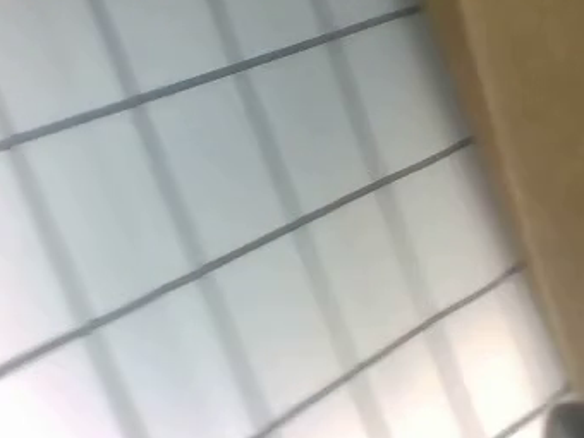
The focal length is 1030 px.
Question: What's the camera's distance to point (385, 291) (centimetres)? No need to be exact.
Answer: Seen from the camera, point (385, 291) lies at a depth of 33 cm.

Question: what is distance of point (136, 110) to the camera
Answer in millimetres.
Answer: Seen from the camera, point (136, 110) lies at a depth of 280 mm.

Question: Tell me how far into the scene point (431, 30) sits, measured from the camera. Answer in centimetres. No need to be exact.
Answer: The range from the camera to point (431, 30) is 37 cm.

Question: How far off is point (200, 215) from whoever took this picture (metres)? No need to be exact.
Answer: Measured from the camera, point (200, 215) is 0.29 m away.

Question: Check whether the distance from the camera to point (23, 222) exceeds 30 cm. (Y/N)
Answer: N

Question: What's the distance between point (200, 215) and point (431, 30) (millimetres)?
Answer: The direct distance between point (200, 215) and point (431, 30) works out to 126 mm.

